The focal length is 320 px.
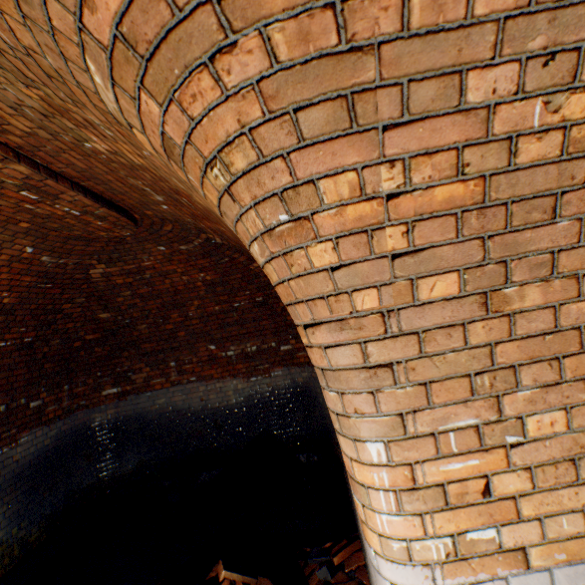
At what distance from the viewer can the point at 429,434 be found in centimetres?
111

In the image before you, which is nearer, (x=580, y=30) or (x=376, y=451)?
(x=580, y=30)

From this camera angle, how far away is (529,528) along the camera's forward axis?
3.63 feet

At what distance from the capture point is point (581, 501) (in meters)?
1.10

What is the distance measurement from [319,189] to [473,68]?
0.50 meters

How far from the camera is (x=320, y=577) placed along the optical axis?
117 inches

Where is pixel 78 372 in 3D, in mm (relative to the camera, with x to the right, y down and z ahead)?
(-3884, 1449, 5918)

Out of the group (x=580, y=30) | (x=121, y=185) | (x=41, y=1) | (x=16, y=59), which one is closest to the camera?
(x=580, y=30)

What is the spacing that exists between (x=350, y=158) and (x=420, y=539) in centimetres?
132

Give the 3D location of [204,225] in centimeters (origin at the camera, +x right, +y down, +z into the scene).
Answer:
(-103, -79, 381)

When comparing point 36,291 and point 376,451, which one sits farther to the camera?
point 36,291

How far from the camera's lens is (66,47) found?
1.01 metres

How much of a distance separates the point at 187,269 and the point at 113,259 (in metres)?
1.10

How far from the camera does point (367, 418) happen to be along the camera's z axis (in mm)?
1142

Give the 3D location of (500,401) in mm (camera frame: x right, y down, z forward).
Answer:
(732, 381, 1095)

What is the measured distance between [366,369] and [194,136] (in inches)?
37.5

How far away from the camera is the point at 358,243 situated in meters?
1.00

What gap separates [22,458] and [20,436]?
33cm

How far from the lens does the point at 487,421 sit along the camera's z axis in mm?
1101

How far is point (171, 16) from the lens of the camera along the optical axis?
2.60 ft

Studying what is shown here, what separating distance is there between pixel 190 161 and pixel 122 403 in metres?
6.41

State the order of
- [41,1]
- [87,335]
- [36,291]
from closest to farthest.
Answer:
[41,1], [36,291], [87,335]
